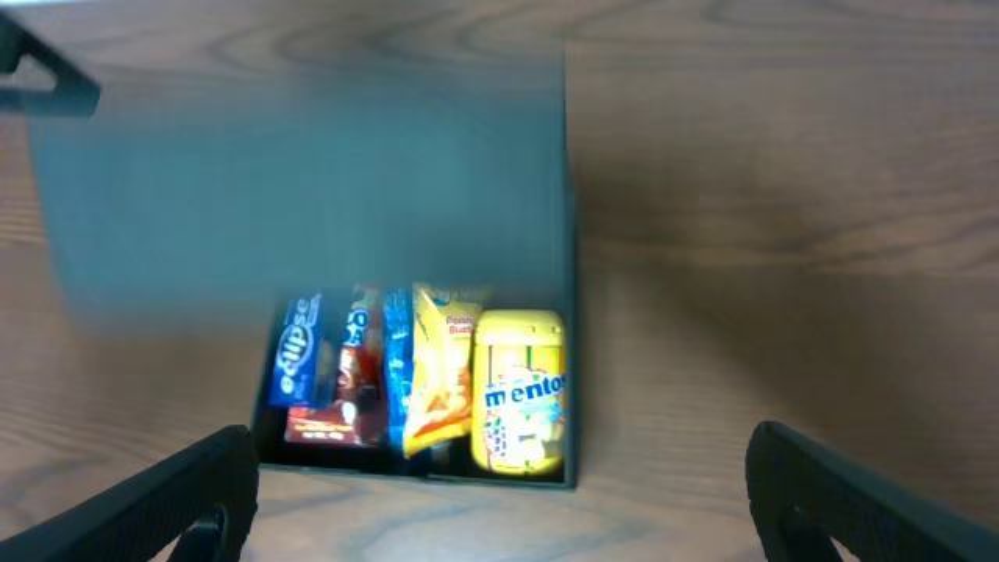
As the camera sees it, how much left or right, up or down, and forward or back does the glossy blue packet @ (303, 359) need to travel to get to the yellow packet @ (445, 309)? right 9.4 centimeters, up 3.4 centimeters, back 1.3 centimeters
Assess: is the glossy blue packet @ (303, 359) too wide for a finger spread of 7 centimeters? no
